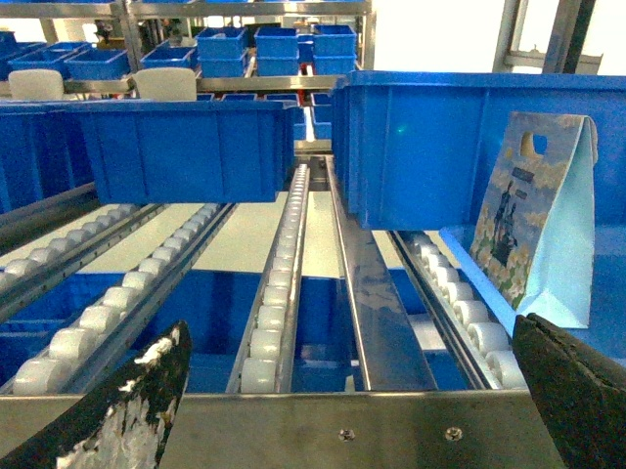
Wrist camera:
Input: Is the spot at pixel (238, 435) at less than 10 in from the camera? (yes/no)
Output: yes
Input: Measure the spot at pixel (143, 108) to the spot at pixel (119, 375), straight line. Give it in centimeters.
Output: roughly 63.4 cm
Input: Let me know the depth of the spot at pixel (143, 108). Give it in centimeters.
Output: Roughly 61.4 cm from the viewpoint.
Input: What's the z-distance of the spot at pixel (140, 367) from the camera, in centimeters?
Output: It's roughly 7.8 cm from the lens.
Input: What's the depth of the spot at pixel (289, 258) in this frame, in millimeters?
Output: About 455 mm from the camera.
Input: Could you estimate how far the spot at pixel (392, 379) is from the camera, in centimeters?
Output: Roughly 25.6 cm.
